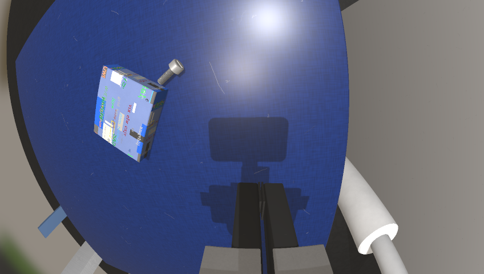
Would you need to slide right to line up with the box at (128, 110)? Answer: no
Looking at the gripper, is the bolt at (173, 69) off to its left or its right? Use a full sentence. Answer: Horizontally, the bolt at (173, 69) is offset from the gripper to the left.
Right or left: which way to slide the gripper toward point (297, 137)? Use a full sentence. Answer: Aligning the TCP with point (297, 137) requires a shift to the right.
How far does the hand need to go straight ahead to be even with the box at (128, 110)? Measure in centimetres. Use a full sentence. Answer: The fingertips would draw even with the box at (128, 110) after a forward move of 6.3 centimetres.
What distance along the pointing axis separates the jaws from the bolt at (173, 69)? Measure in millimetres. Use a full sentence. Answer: Projected onto the approach axis, the distance from the fingertips to the bolt at (173, 69) comes to 71 millimetres.
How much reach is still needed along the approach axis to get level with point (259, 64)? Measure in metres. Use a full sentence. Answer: Along the tool axis, point (259, 64) sits beyond the tool tip by 0.080 metres.
